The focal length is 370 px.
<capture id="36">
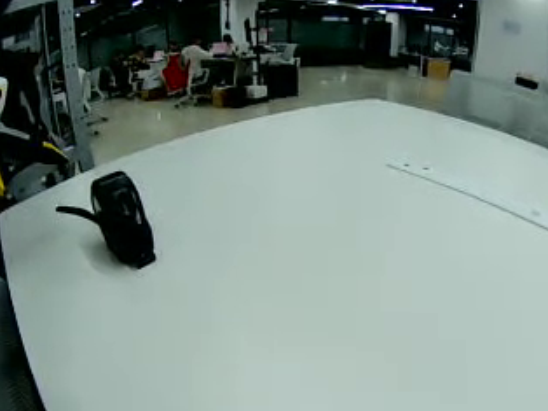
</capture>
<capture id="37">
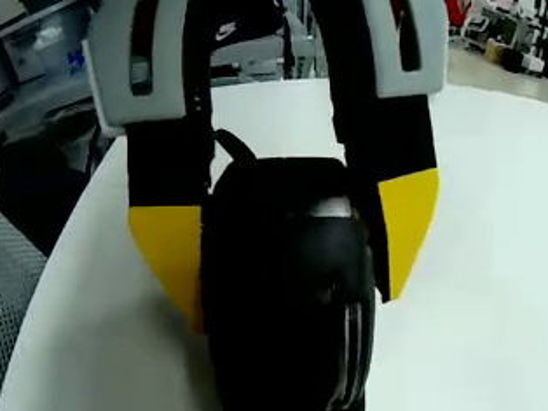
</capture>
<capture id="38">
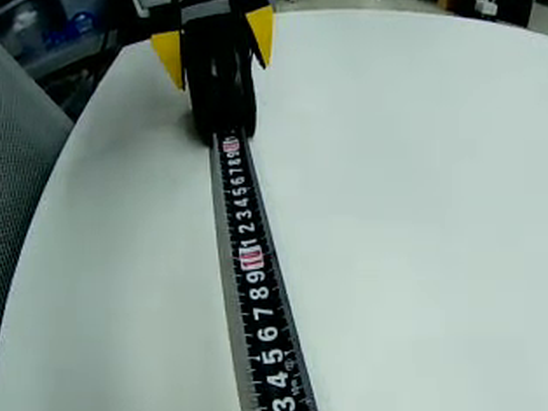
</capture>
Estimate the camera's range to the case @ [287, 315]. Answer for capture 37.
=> approximately 3.3 inches
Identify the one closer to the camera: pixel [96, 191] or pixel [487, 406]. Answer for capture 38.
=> pixel [487, 406]
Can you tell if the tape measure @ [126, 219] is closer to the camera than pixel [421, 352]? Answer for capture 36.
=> no
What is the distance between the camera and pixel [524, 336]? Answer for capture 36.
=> approximately 9.9 inches
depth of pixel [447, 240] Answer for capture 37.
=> approximately 8.0 inches
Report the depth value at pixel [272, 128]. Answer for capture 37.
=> approximately 13.2 inches
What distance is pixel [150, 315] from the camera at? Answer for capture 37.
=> approximately 6.8 inches
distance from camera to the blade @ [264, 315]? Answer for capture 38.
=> approximately 5.8 inches
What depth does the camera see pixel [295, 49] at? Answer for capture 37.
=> approximately 35.2 inches
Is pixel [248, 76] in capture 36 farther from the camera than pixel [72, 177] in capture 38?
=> yes
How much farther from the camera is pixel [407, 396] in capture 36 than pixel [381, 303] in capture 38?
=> 2.1 inches
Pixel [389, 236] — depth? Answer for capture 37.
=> approximately 4.3 inches
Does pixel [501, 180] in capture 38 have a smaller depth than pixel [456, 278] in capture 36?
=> yes
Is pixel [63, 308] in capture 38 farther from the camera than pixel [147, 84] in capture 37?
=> yes
